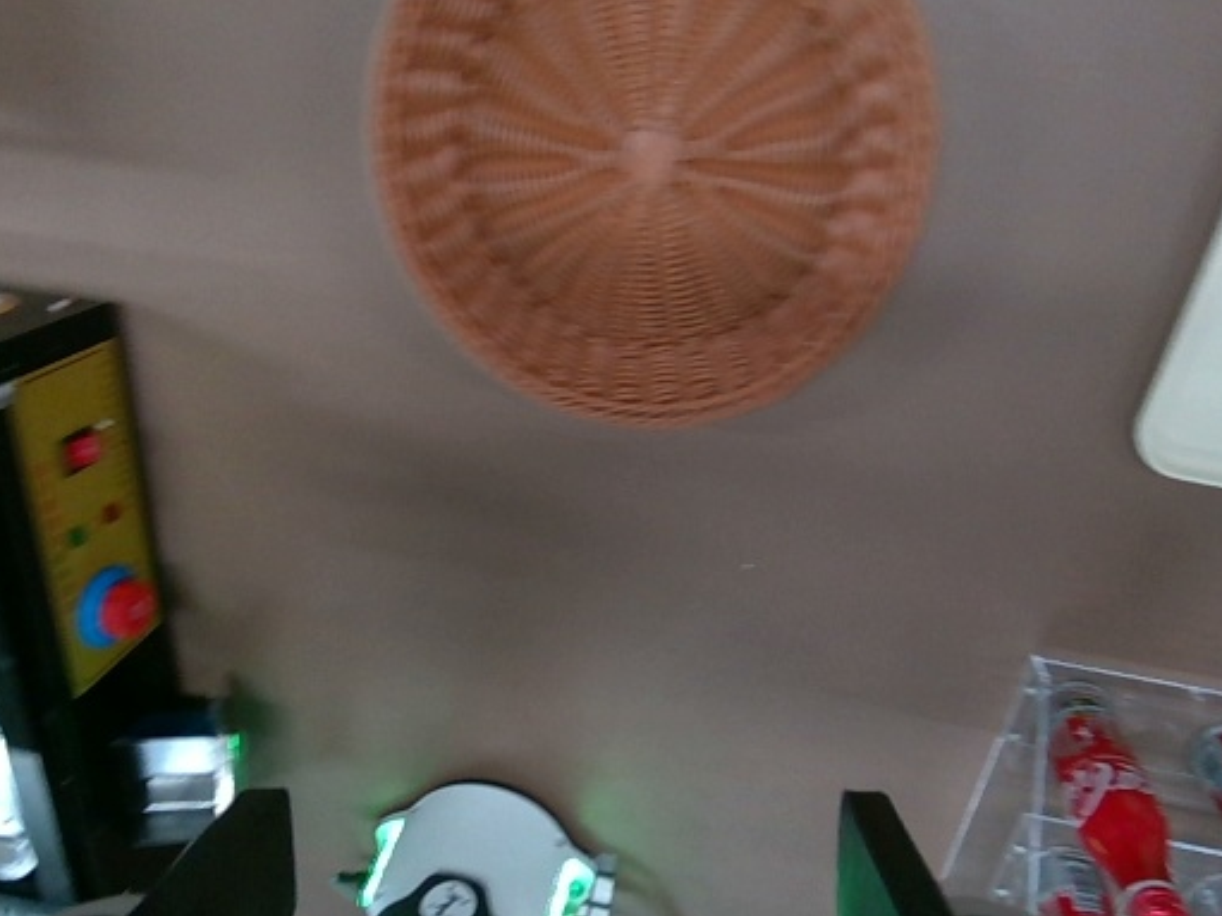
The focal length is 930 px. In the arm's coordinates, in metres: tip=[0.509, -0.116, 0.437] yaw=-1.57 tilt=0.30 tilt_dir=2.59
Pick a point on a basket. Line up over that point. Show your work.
Basket: pixel (654, 159)
Where the gripper would land: (732, 301)
Gap right in the image ≈ -0.045 m
Gap up in the image ≈ 0.080 m
Image right, in the arm's axes = (cos(yaw), sin(yaw)) = (cos(-1.57), sin(-1.57)) = (0.001, -1.000)
Image up, in the arm's axes = (-sin(yaw), cos(yaw)) = (1.000, 0.001)
Move = gap right × image right + gap up × image up = -0.045 × (0.001, -1.000) + 0.080 × (1.000, 0.001) = (0.080, 0.045) m
Target = tip + move = (0.509, -0.116) + (0.080, 0.045) = (0.589, -0.071) m
Length of the move = √(0.080² + 0.045²) = 0.092 m
Lined up already (within 0.02 m)? 0.092 ≥ 0.02, so no
